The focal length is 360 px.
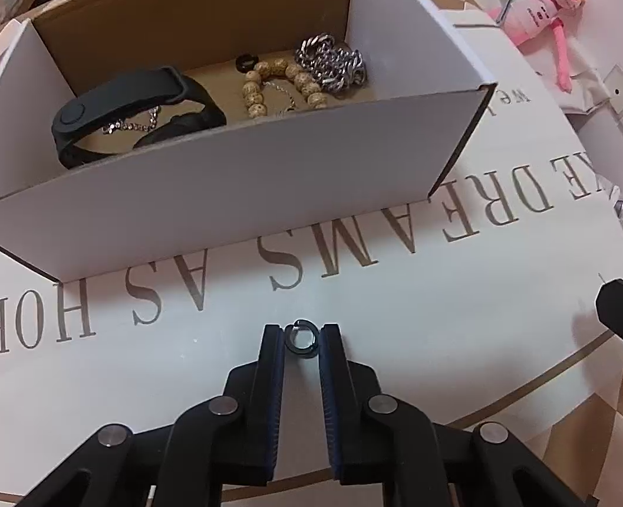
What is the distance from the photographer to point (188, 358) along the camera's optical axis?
0.435 feet

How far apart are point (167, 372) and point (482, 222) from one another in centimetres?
15.4

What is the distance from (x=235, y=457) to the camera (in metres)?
0.07

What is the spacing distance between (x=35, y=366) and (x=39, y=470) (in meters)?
0.05

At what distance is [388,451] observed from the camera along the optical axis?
0.07m

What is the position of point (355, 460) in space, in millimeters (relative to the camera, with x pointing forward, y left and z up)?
(68, -10, -44)

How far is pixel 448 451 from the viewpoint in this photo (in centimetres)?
6.9

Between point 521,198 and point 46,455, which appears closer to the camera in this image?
point 46,455

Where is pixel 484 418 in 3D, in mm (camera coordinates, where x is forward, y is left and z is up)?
(126, -72, -68)

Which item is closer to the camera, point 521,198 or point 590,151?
point 521,198

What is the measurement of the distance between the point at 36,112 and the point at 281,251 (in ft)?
0.45

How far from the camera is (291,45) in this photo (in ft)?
0.62

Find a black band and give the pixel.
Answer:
(119, 113)

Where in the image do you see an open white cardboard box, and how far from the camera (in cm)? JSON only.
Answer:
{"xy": [207, 188], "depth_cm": 10.8}

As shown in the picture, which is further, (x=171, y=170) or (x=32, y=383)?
(x=32, y=383)

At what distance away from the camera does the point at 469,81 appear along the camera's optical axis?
10.1 centimetres

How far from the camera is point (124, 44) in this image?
0.504ft

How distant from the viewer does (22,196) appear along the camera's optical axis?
7.9cm

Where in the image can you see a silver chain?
[335,61]

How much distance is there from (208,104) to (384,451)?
141 millimetres

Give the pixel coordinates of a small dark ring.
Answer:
[303,340]

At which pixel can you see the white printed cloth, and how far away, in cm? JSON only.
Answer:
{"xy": [414, 312], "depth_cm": 14.2}

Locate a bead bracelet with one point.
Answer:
(279,85)
